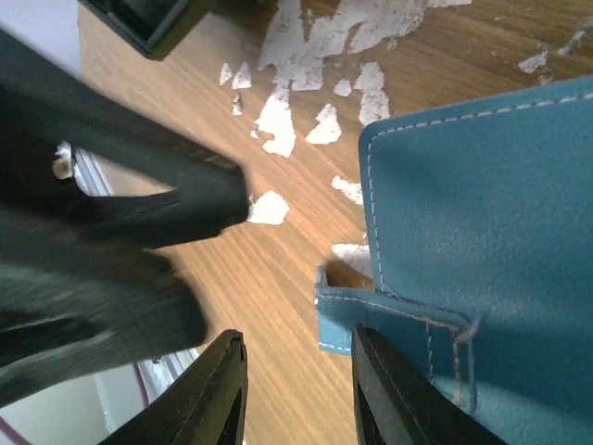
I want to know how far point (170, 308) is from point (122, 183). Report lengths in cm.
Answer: 36.3 cm
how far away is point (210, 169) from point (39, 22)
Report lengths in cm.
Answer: 54.5 cm
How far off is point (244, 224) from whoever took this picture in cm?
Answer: 18.9 cm
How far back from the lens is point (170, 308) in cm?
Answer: 4.9 cm
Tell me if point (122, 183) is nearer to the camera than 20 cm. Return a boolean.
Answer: false
